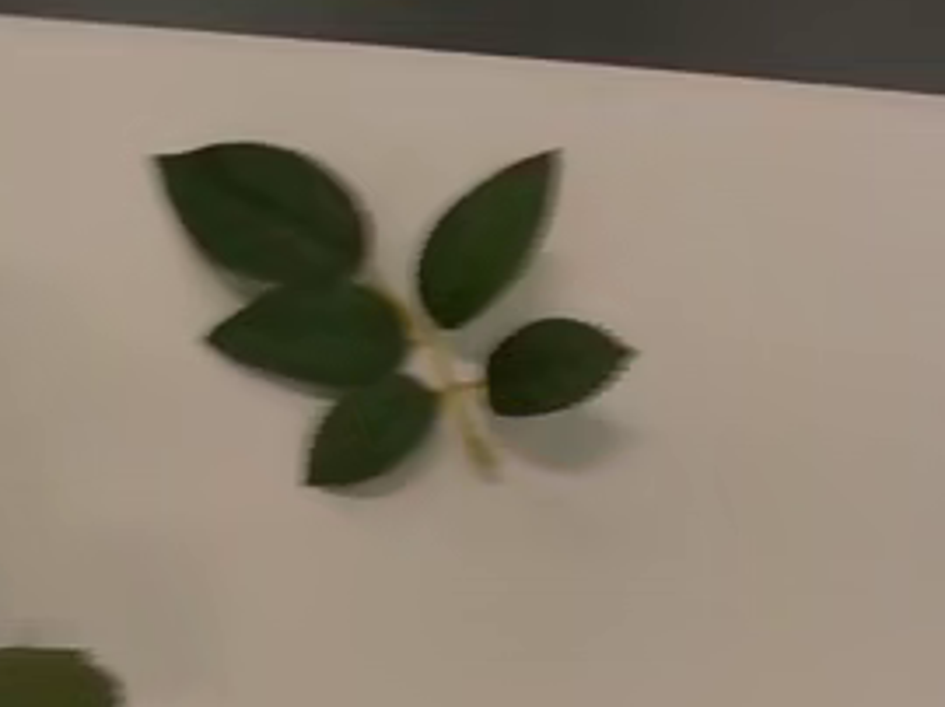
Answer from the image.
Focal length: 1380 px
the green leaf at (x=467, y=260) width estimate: 28 mm.
